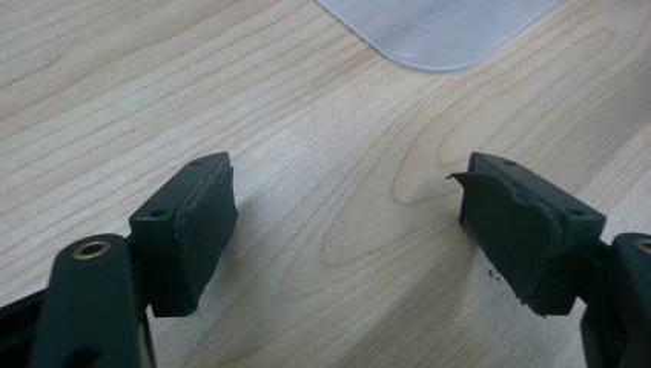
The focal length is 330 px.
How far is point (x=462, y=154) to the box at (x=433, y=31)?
Around 5.9 cm, point to point.
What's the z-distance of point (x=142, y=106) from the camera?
Roughly 12.1 cm.
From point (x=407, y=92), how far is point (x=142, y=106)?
Roughly 9.9 cm in a straight line.
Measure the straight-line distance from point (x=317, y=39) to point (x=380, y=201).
7.5 cm
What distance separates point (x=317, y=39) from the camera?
Close to 13.7 cm.
